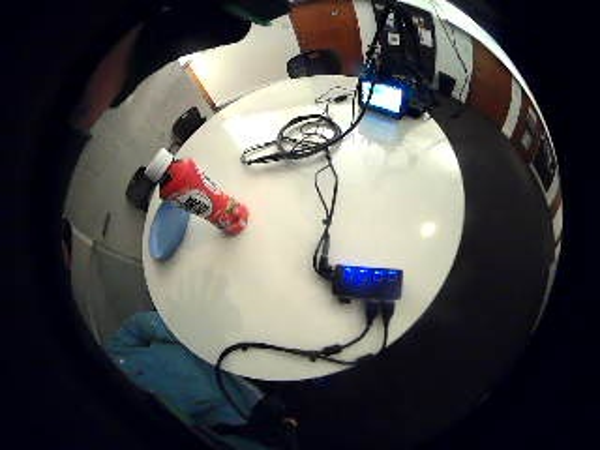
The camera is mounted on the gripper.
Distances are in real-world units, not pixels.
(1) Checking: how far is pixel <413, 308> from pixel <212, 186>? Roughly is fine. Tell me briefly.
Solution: Looks like 340mm.
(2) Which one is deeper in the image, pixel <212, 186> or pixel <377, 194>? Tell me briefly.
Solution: Pixel <377, 194>, it's more distant.
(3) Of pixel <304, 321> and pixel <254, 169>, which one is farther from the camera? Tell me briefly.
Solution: Pixel <254, 169> is further.
